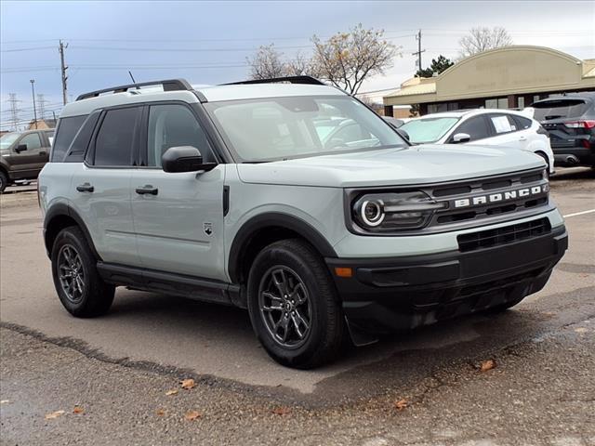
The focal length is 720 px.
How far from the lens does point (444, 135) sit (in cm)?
1212

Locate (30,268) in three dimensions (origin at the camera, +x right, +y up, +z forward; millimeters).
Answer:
(-3629, -625, 9844)

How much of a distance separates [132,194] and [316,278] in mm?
2136

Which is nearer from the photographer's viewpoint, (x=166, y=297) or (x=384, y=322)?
(x=384, y=322)

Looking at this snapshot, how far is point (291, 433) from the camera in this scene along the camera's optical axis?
3846 millimetres

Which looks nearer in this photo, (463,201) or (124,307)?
(463,201)

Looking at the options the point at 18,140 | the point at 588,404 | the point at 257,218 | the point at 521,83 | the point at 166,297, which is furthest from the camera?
the point at 521,83

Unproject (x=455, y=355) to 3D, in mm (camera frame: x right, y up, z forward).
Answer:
(1046, -879, 4812)

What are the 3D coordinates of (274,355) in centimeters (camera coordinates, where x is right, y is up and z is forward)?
(-15, -89, 488)

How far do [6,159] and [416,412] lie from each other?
22.7 meters

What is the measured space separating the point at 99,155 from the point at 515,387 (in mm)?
4143

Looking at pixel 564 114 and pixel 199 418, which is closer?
pixel 199 418

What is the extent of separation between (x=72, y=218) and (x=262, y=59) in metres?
55.4

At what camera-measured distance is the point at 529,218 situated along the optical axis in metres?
4.65

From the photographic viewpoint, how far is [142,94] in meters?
6.14

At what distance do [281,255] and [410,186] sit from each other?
0.97m

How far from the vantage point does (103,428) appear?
4.18 m

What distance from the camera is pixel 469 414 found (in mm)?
3857

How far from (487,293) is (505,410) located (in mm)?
837

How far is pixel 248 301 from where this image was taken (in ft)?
16.3

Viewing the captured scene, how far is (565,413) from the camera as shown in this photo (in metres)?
3.79

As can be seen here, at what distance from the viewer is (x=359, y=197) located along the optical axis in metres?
4.25

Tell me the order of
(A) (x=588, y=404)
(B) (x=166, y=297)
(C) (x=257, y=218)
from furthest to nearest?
1. (B) (x=166, y=297)
2. (C) (x=257, y=218)
3. (A) (x=588, y=404)
